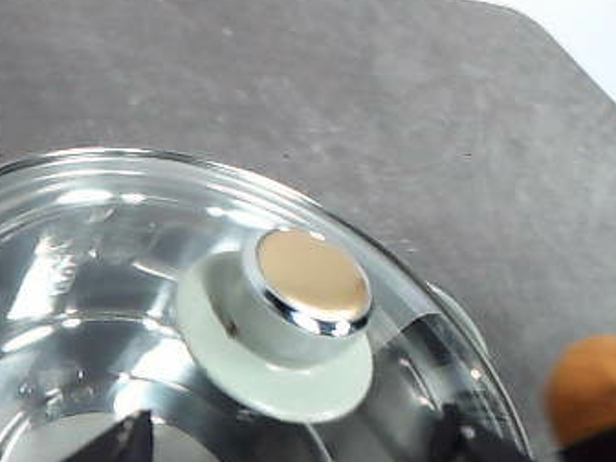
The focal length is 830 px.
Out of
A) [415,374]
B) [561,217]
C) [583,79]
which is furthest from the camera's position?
[583,79]

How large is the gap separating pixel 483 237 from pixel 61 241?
45.0cm

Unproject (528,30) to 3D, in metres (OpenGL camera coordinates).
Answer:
(0.292, 0.265, -1.121)

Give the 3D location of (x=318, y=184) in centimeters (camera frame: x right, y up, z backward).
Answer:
(0.8, 3.6, -64.7)

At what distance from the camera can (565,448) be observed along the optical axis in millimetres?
392

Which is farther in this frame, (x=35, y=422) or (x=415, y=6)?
(x=415, y=6)

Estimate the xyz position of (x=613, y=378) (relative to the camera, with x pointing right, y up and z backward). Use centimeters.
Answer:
(13.9, -6.7, -38.0)

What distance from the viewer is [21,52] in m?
0.588

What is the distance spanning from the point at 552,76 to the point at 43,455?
86.4cm

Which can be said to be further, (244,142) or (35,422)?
(244,142)

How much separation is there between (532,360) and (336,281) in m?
0.400

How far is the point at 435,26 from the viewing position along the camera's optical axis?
3.209ft

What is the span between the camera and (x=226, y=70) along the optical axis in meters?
0.701

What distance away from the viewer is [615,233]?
82.1 centimetres

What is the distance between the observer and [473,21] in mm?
1052

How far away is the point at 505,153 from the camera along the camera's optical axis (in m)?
0.834

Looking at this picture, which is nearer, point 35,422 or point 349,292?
point 349,292

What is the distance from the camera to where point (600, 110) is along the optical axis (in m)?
1.030

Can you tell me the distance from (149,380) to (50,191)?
0.092 meters

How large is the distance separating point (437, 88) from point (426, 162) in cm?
14.3

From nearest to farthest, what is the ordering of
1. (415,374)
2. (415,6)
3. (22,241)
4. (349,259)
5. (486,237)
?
(349,259)
(22,241)
(415,374)
(486,237)
(415,6)

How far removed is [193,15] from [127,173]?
0.431 meters

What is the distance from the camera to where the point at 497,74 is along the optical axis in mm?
965
